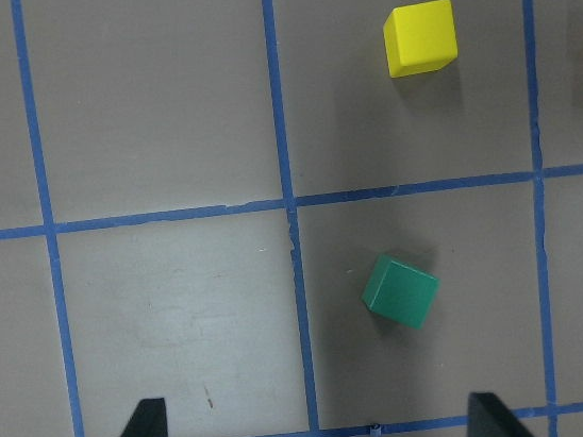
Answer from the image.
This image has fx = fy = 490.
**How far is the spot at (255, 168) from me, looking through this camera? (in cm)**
47.8 cm

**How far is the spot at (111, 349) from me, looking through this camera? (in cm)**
48.6 cm

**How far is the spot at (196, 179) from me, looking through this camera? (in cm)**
47.8 cm

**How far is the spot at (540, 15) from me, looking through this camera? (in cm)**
47.4 cm

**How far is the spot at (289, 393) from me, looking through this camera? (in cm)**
49.3 cm

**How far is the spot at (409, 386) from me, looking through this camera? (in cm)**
49.5 cm

